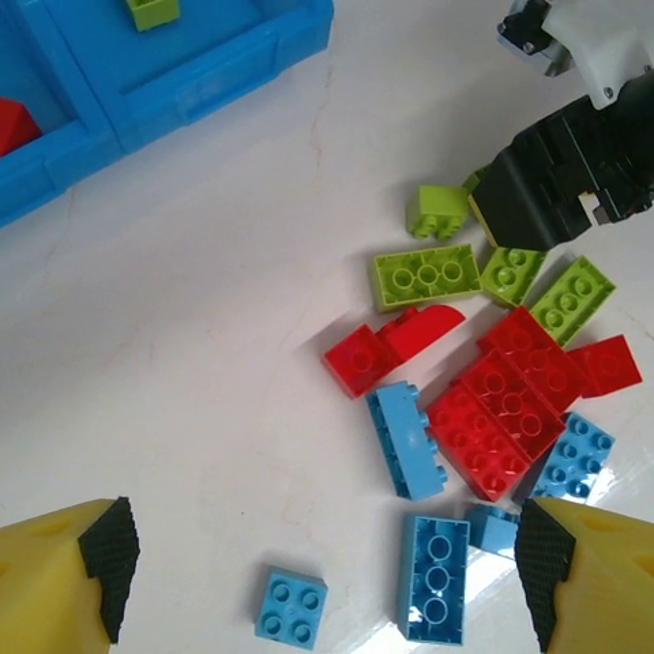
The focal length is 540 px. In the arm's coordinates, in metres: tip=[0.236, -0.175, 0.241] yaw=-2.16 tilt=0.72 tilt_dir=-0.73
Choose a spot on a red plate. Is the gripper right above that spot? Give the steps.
Red plate: at (499, 416)
Spot straight below the gripper: (275, 488)
Error right in the image ≈ 0.131 m
Error up in the image ≈ 0.040 m
Image right, in the arm's axes = (cos(yaw), sin(yaw)) = (cos(-2.16), sin(-2.16)) = (-0.556, -0.831)
Image up, in the arm's axes = (-sin(yaw), cos(yaw)) = (0.831, -0.556)
Move = error right · image right + error up · image up = 0.131 · (-0.556, -0.831) + 0.040 · (0.831, -0.556) = (-0.040, -0.131) m
Goal = tip + move = (0.236, -0.175) + (-0.040, -0.131) = (0.196, -0.306) m
Distance to move = √((-0.040)² + (-0.131)²) = 0.137 m
Lined up (within 0.02 m)? 0.137 ≥ 0.02, so no
